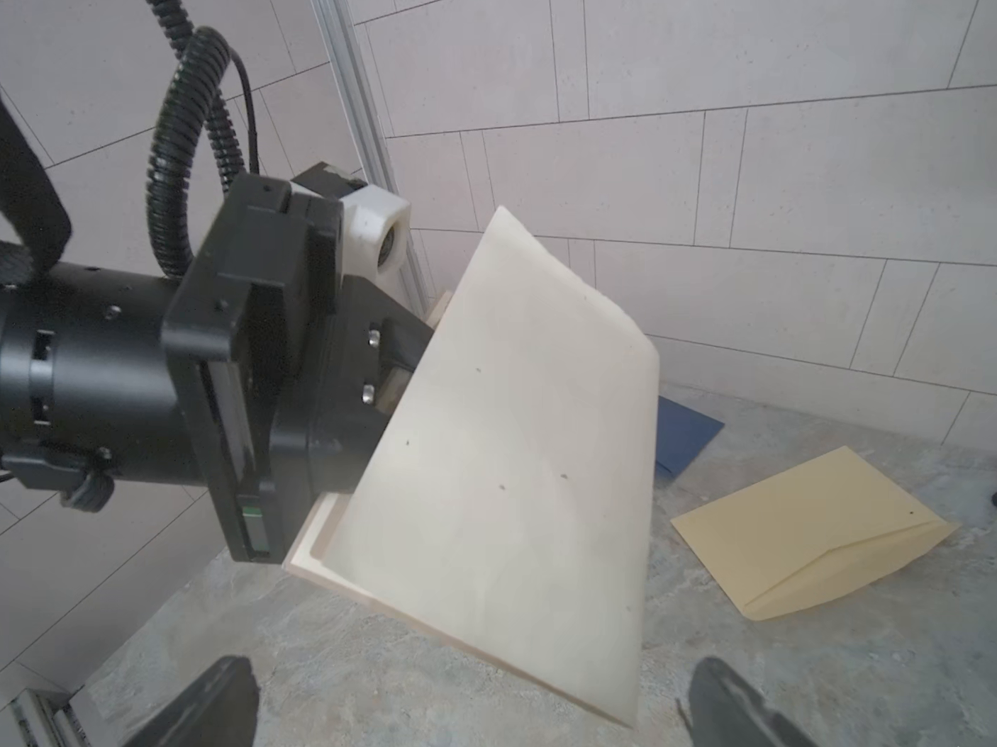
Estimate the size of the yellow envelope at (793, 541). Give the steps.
Real span ≈ 22.1 cm
Opposite edges: (712, 576), (907, 493)
Apparent span = √((907 − 712)² + (576 − 493)²) = 212 px
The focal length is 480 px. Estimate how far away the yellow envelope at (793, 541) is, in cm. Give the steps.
Distance from the camera = focal length × real span / apparent span = 480 × 22.1 / 212 = 50.0 cm
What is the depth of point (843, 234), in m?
0.465
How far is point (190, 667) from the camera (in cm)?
53.7
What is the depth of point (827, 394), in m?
0.565
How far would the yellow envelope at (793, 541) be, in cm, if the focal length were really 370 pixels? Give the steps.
Distance from the camera = focal length × real span / apparent span = 370 × 22.1 / 212 = 38.6 cm
